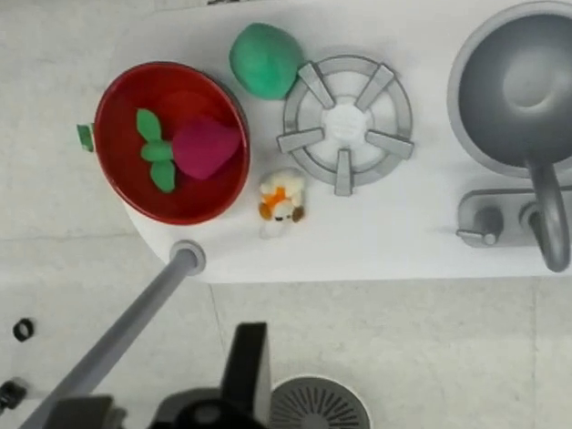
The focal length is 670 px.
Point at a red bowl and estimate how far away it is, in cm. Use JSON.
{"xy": [114, 171], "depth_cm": 67.9}
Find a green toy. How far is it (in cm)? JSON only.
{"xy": [265, 62], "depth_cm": 62.1}
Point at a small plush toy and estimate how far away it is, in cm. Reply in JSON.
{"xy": [283, 196], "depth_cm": 69.9}
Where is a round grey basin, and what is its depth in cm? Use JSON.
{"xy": [536, 85], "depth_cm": 63.8}
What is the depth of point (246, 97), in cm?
68.9
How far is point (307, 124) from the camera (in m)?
0.686
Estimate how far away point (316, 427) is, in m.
1.371
